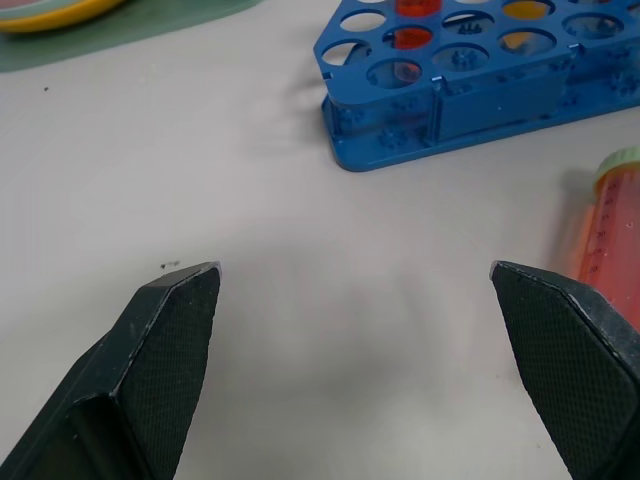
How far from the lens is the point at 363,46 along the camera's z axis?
224mm

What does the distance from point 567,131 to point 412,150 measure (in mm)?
85

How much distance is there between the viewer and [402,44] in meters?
0.222

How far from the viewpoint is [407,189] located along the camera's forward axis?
0.203m

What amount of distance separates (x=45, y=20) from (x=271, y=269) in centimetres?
37.8

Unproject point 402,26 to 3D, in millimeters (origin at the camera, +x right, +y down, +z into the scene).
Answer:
(47, -124, 225)

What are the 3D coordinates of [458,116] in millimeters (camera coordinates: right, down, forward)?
(71, -66, 205)

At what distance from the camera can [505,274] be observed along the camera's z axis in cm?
9.5

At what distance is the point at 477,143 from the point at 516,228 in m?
0.061

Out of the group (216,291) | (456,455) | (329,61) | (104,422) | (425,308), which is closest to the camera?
(104,422)

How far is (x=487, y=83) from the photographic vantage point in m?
0.193

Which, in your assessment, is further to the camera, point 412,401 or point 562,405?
point 412,401

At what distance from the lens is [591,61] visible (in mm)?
193

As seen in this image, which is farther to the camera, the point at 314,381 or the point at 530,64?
the point at 530,64

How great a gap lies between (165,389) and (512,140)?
21.3 cm

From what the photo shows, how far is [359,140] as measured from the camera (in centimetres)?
22.3

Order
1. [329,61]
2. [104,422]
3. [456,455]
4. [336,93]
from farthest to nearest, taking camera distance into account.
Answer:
1. [329,61]
2. [336,93]
3. [456,455]
4. [104,422]

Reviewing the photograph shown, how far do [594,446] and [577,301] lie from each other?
0.024 metres

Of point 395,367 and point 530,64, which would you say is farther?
point 530,64

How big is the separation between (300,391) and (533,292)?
0.092 m

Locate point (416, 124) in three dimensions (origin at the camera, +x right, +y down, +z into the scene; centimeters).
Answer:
(5.2, -6.5, 21.5)

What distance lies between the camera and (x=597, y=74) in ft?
0.727

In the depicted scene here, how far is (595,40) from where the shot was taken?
0.187 meters
